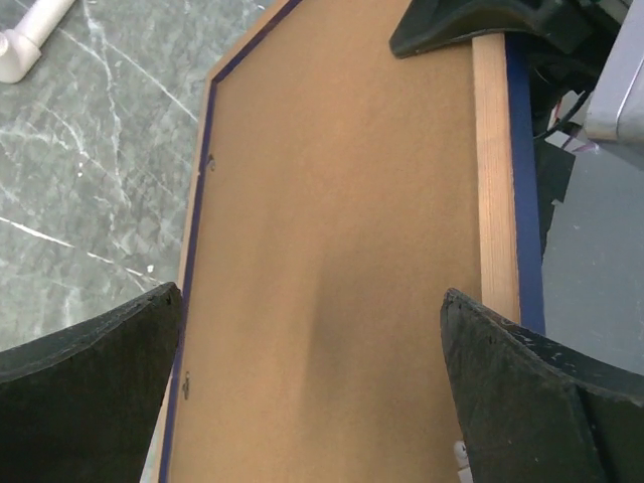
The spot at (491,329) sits 103 millimeters from the camera.
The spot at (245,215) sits 333 millimeters from the camera.
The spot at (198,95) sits 474 millimeters from the camera.
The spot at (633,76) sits 103 millimeters from the camera.
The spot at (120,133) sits 453 millimeters from the camera.
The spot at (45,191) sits 429 millimeters from the camera.
